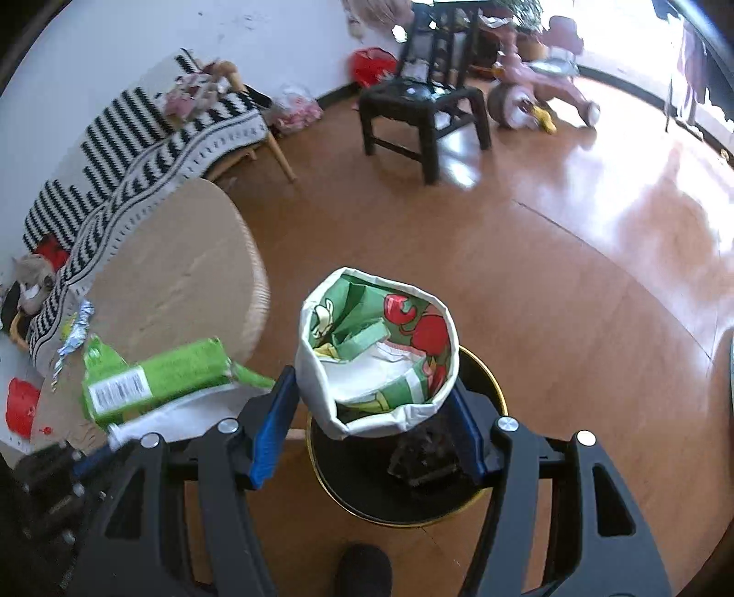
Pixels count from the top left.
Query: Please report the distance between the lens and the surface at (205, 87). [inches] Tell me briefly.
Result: Estimated at 29.6 inches.
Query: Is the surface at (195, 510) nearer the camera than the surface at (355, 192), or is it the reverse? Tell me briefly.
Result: That would be the surface at (195, 510).
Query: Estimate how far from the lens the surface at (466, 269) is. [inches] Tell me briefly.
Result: 26.4 inches, roughly.
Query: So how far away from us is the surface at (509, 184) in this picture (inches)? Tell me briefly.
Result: 31.0 inches.
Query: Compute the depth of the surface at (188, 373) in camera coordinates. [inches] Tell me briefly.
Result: 5.3 inches, roughly.
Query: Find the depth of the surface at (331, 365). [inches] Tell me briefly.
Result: Roughly 3.5 inches from the viewpoint.
